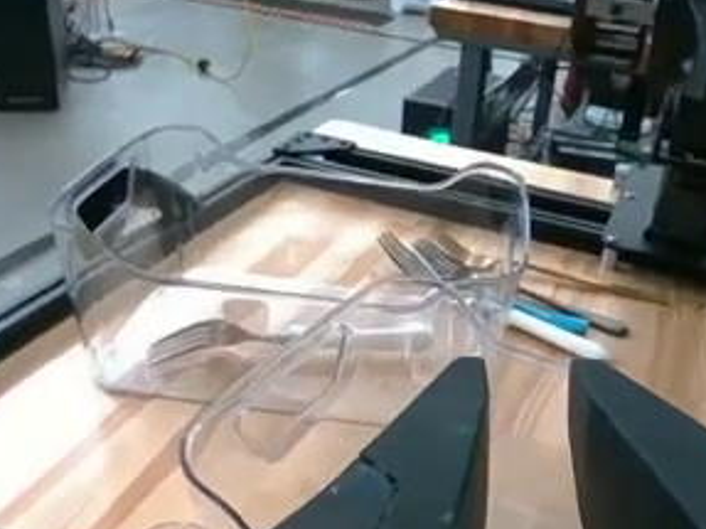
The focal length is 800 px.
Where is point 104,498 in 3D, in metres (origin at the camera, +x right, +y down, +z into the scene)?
(-0.116, 0.111, 0.399)

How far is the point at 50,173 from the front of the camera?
2950 mm

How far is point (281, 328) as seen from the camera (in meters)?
0.485

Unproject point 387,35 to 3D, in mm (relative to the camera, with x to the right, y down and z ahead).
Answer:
(225, -1404, 4894)

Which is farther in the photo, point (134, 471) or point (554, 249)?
point (554, 249)

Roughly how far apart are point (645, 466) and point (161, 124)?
11.518ft

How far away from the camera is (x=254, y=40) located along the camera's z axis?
4.633 meters

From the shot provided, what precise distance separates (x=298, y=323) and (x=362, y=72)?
3860 millimetres

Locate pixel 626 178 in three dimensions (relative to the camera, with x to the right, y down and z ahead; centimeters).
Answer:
(26.0, -8.2, 73.1)

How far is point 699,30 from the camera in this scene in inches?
12.74

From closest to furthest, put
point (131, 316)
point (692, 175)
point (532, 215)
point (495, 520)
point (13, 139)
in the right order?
point (495, 520) → point (131, 316) → point (692, 175) → point (532, 215) → point (13, 139)

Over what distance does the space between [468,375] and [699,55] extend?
0.925ft

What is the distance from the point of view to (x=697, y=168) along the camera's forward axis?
23.46 inches

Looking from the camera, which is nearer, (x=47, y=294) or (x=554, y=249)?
(x=47, y=294)

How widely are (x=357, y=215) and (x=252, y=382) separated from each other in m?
0.242

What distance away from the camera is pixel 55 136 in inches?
128.35

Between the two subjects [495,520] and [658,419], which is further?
[495,520]

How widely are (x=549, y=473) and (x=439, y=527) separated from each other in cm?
38.6

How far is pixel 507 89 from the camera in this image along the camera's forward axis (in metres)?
2.225

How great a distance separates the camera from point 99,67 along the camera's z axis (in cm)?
406.1

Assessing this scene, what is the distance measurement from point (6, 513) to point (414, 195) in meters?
0.411

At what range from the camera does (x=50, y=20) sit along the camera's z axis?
343.8 cm

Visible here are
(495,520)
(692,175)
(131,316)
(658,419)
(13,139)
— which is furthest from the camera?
(13,139)
